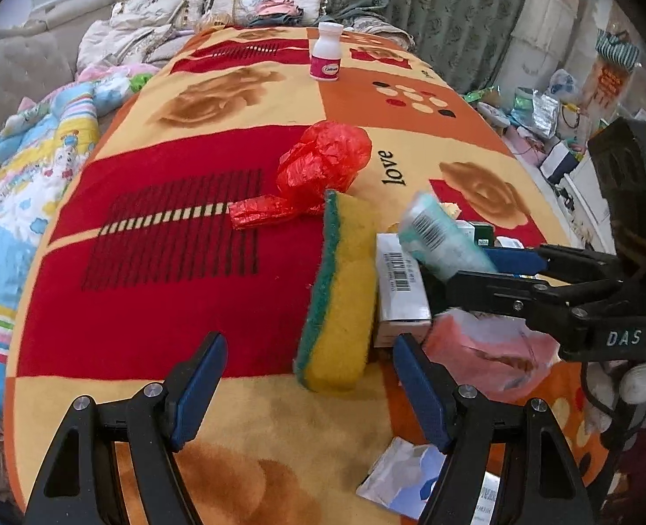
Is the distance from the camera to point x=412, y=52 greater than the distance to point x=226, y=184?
Yes.
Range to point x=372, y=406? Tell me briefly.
The camera is 0.147m from point x=372, y=406.
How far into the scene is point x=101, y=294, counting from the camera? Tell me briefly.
It's roughly 0.157m from the lens.
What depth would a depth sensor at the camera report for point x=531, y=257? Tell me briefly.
Point x=531, y=257 sits about 0.149m away.
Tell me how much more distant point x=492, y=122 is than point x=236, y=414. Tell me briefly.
Point x=492, y=122 is farther by 1.289m.
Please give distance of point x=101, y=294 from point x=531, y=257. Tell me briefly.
About 0.318m apart.
